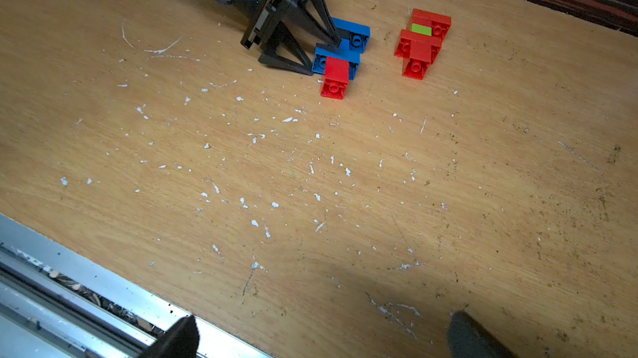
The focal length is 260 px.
<question>To line the hand up with the red brick at 335,75, how far left or right, and how far up or down (cm)? Count right and down as positive.</question>
<answer>[+2.2, -4.9]</answer>
<question>Relative to the claw's center line in the wrist camera, how far up or down is the lime brick at 421,29 (cm)? Count down as positive.</question>
<answer>-10.3</answer>
<question>how far till the fingertips are even with the lime brick at 421,29
Answer in cm.</question>
<answer>39.4</answer>
<question>How far does the hand have to reach forward to get level with the red brick at 335,75 (cm)?</question>
<answer>30.6</answer>
